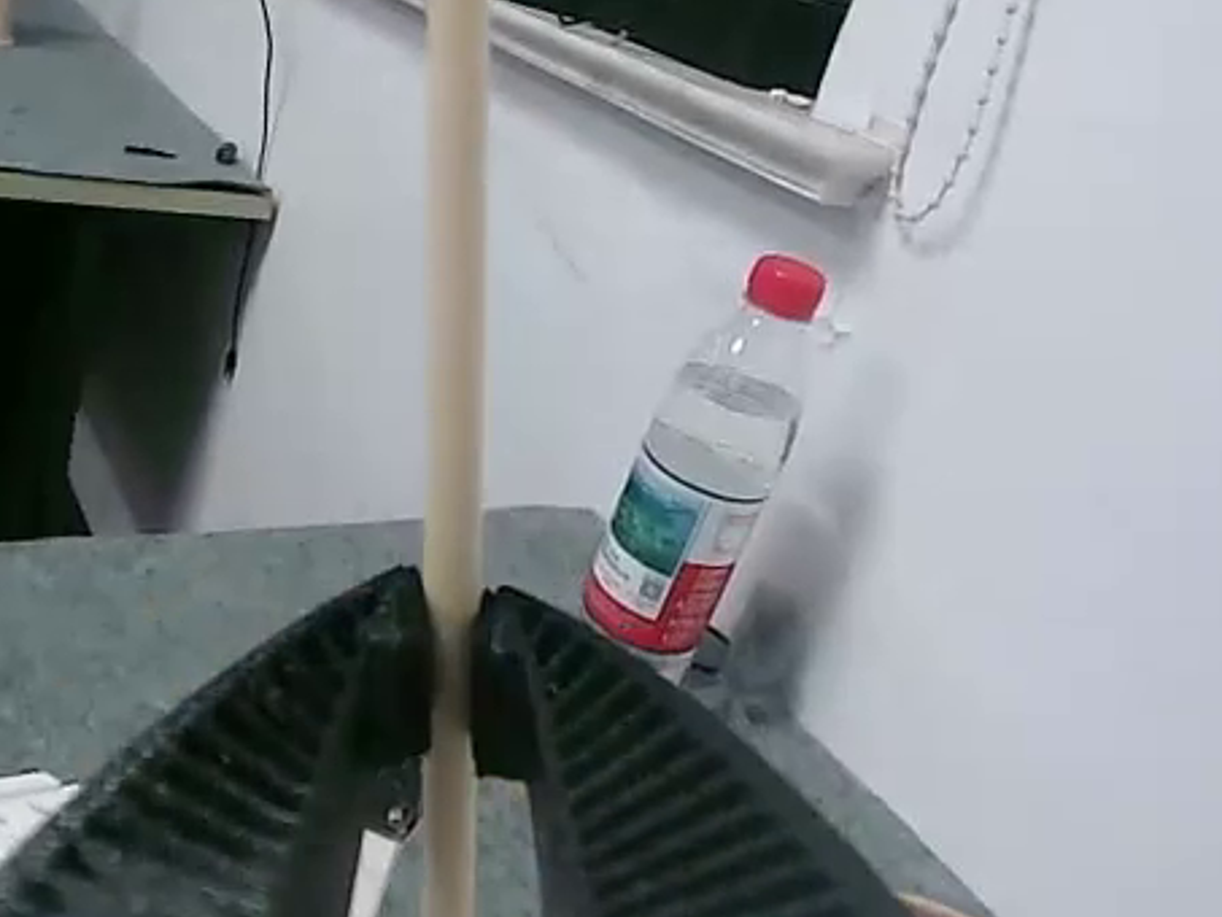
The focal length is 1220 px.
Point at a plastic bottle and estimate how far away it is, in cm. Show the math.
Position in the image: (721, 430)
Edge pixels: (651, 429), (773, 486)
Apparent size = √((773 - 651)² + (486 - 429)²) = 135 px
Physical size ≈ 5.8 cm
Distance = focal length · physical size / apparent size = 1220 · 5.8 / 135 = 52.4 cm
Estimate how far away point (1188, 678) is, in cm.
44.2
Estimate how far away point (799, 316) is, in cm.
51.7
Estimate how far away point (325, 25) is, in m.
0.999
